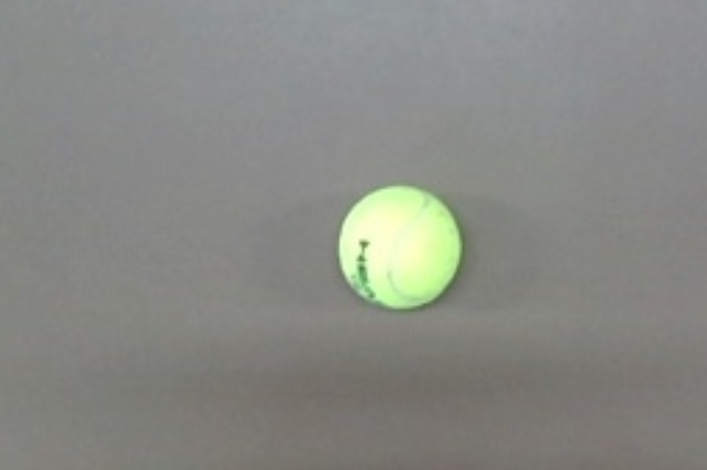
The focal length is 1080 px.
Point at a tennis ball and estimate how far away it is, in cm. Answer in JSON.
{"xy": [399, 232], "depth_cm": 56.5}
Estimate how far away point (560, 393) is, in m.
0.63
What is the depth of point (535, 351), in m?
0.63
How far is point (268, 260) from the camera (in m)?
0.62
